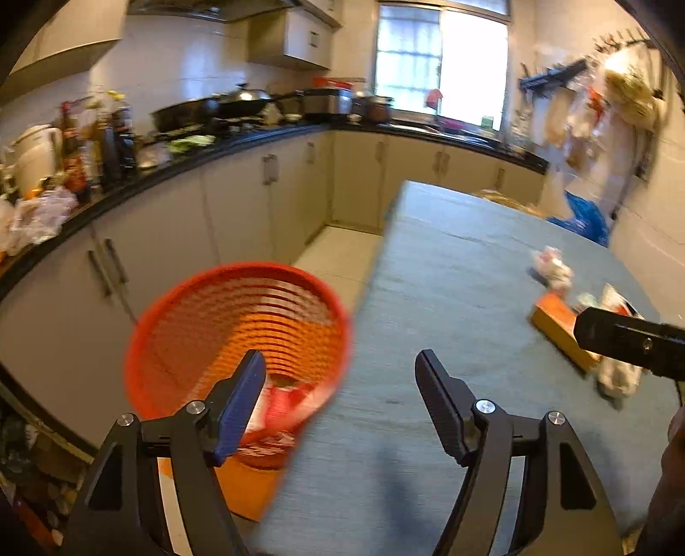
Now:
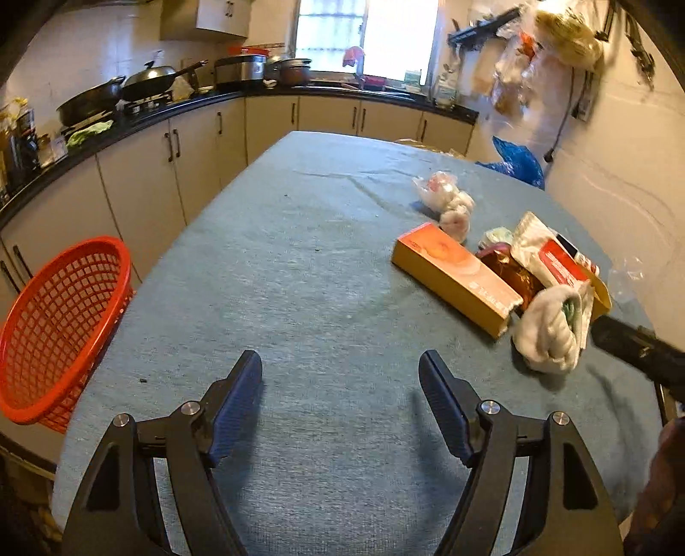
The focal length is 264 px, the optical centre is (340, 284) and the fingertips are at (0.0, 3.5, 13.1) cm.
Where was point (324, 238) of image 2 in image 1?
[482, 297]
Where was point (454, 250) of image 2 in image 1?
[567, 314]
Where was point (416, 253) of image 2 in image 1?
[548, 316]
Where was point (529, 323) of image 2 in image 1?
[608, 363]
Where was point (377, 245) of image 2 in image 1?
[517, 306]
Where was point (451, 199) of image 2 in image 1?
[557, 270]
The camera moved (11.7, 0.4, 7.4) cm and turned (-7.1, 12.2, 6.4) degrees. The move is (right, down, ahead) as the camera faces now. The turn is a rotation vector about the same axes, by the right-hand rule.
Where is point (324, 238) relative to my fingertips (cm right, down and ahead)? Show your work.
Same point in image 1: (482, 297)
Lens distortion: too large to triangulate
Estimated depth ≈ 22.4 cm
Right of the camera = (x - centre x) * depth / focal length = (324 - 340) * 22.4 / 264 = -1.4 cm
Down from the camera = (y - centre y) * depth / focal length = (238 - 284) * 22.4 / 264 = -3.9 cm
Offset = (right, down, depth) - fingertips = (-1.4, -3.9, 22.4) - (0.0, 3.5, 13.1) = (-1.4, -7.4, 9.3) cm
Between the fingers? no
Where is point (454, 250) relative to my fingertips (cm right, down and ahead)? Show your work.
Same point in image 1: (567, 314)
Lens distortion: too large to triangulate
Estimated depth ≈ 19.2 cm
Right of the camera ≈ 8.9 cm
Down from the camera ≈ -2.7 cm
Offset = (right, down, depth) - fingertips = (8.9, -2.7, 19.2) - (0.0, 3.5, 13.1) = (8.9, -6.2, 6.1) cm
Between the fingers? no
